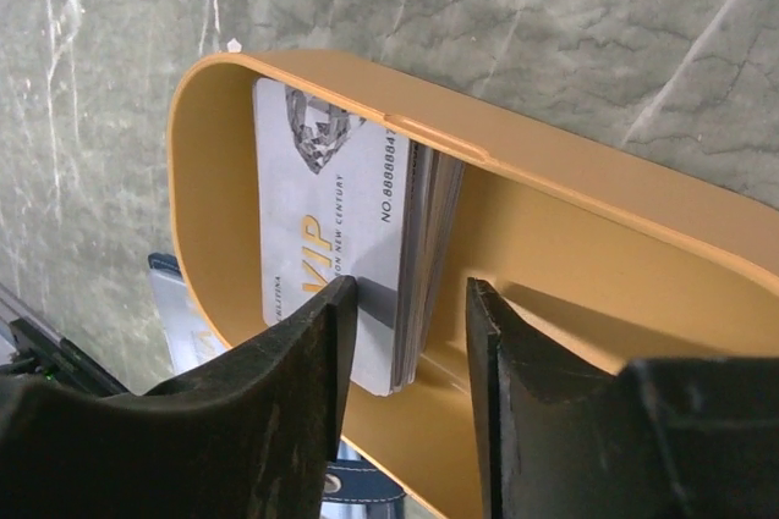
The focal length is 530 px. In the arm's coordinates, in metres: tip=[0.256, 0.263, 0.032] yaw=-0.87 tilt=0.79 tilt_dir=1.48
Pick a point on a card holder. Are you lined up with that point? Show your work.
Card holder: at (645, 263)
Where the gripper would land if it went straight down: (412, 290)
Error right in the picture ≈ 0.055 m
Error up in the picture ≈ 0.014 m
Picture right, in the arm's axes = (cos(yaw), sin(yaw)) = (cos(-0.87), sin(-0.87)) = (0.645, -0.764)
Picture up, in the arm's axes = (-sin(yaw), cos(yaw)) = (0.764, 0.645)
Move = error right · picture right + error up · picture up = 0.055 · (0.645, -0.764) + 0.014 · (0.764, 0.645) = (0.046, -0.033) m
New position = tip + move = (0.256, 0.263) + (0.046, -0.033) = (0.302, 0.230) m
Distance to move = √(0.046² + (-0.033)²) = 0.057 m
Lined up (within 0.02 m)? 0.057 ≥ 0.02, so no
